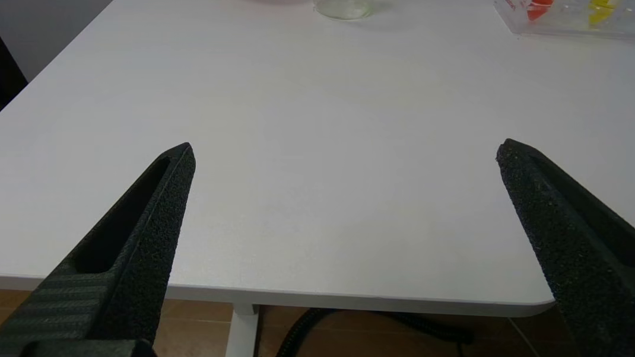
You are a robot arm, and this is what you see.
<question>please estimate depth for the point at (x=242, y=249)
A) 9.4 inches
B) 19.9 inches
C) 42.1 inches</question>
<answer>A</answer>
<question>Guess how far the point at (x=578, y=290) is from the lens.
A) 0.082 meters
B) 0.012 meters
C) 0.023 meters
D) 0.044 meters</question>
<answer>A</answer>
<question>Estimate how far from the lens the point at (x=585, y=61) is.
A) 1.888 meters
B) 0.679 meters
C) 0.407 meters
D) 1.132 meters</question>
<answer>C</answer>
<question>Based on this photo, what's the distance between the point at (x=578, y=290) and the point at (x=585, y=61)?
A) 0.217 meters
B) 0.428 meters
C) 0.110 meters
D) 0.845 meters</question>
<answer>B</answer>
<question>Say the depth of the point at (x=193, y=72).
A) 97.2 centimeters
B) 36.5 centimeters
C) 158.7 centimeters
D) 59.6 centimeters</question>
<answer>B</answer>
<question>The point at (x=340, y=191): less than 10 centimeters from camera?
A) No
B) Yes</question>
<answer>A</answer>
